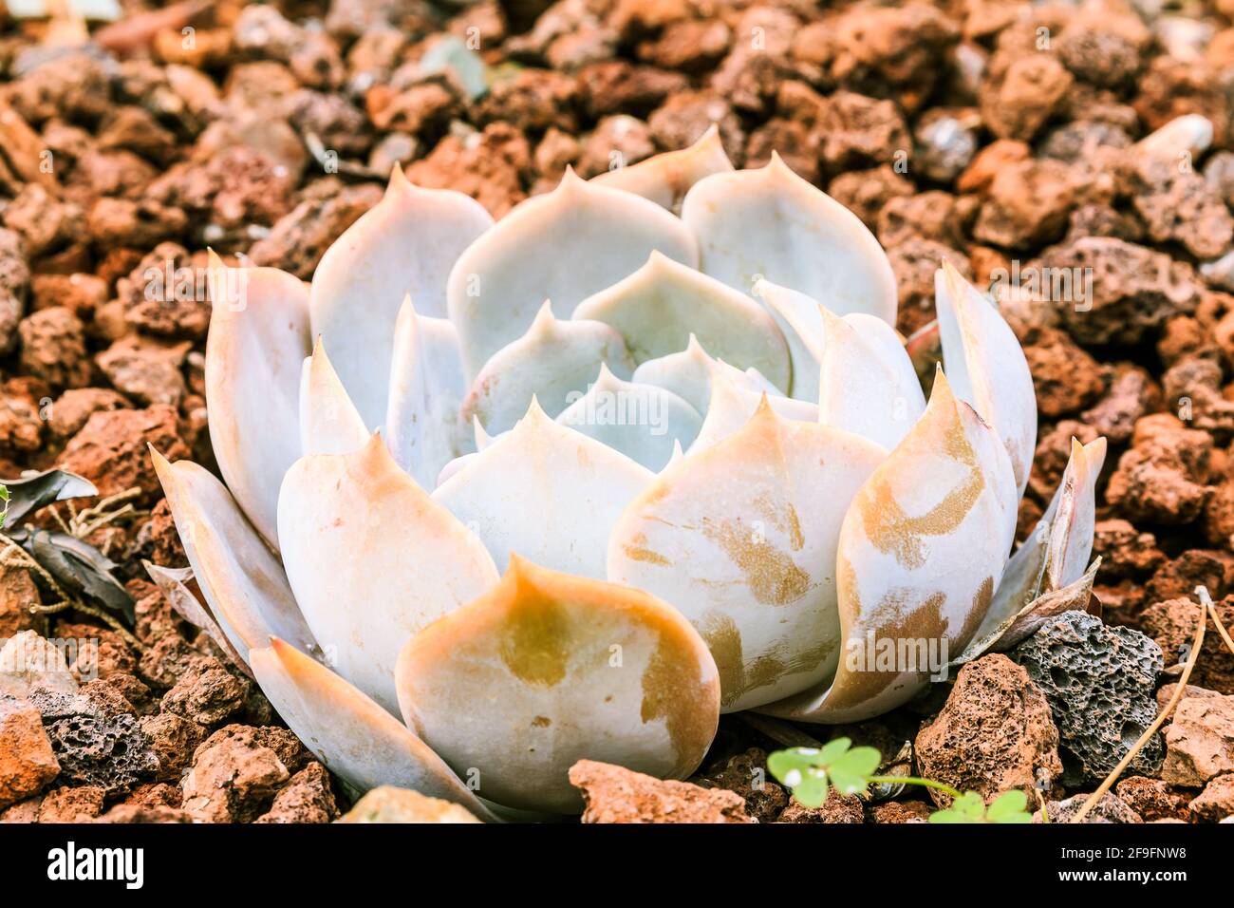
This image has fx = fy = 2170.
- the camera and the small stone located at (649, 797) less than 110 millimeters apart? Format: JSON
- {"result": false}
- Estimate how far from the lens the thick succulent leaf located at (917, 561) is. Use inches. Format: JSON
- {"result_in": 10}
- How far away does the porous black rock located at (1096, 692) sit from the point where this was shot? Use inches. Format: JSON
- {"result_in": 11}
